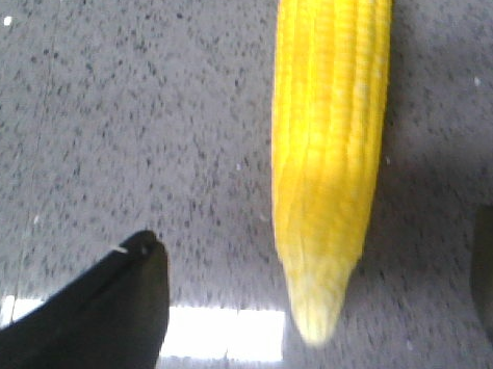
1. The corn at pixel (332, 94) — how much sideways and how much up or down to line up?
0.004 meters right, 0.010 meters up.
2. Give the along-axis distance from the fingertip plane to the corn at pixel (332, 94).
0.098 meters.
